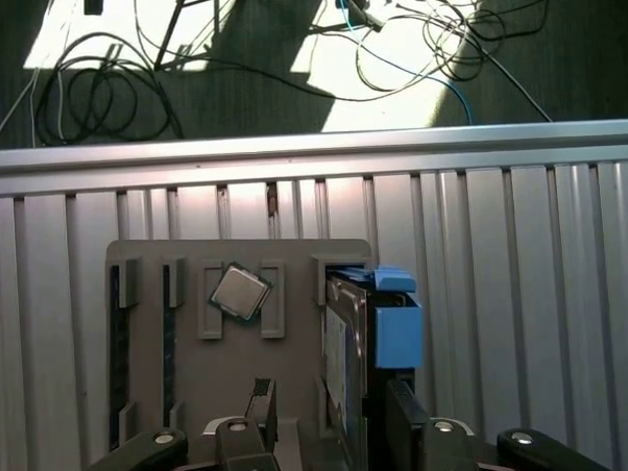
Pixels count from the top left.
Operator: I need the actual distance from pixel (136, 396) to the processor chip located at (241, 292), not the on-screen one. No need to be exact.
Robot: The estimated distance from the processor chip located at (241, 292) to pixel (136, 396) is 0.12 m.
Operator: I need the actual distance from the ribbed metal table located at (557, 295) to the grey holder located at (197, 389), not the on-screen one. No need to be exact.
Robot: The estimated distance from the grey holder located at (197, 389) to the ribbed metal table located at (557, 295) is 0.31 m.
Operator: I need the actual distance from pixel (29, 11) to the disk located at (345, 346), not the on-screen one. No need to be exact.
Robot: The estimated distance from the disk located at (345, 346) to pixel (29, 11) is 1.41 m.
